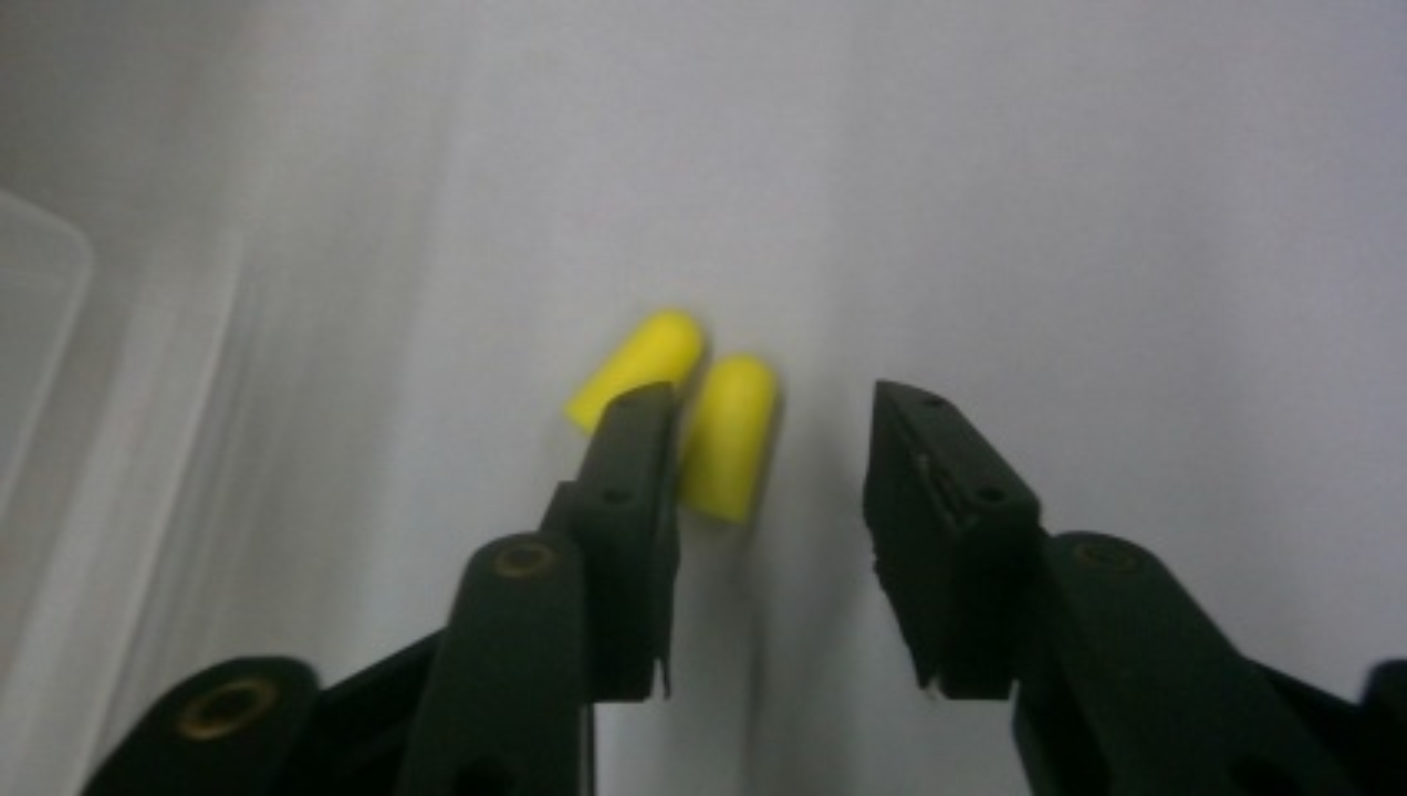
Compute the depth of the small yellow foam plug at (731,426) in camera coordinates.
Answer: about 112 millimeters
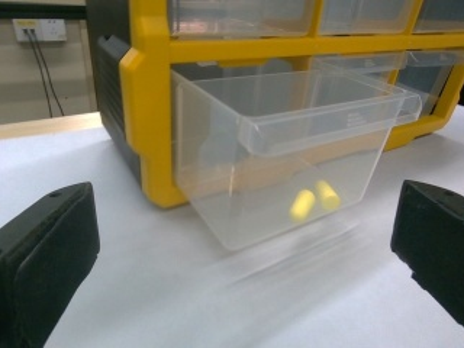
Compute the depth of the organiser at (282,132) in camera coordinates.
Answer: about 132 millimeters
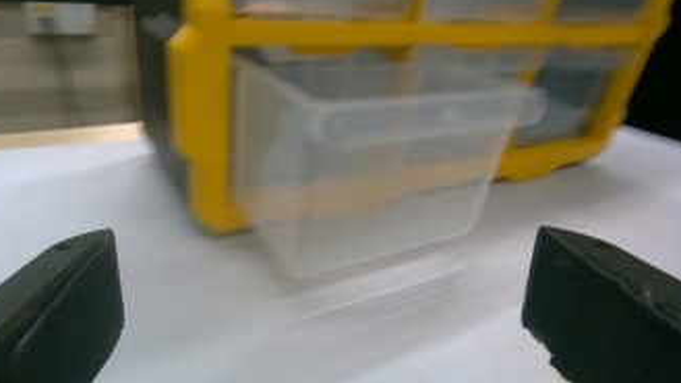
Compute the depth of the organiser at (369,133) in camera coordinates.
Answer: about 161 millimeters
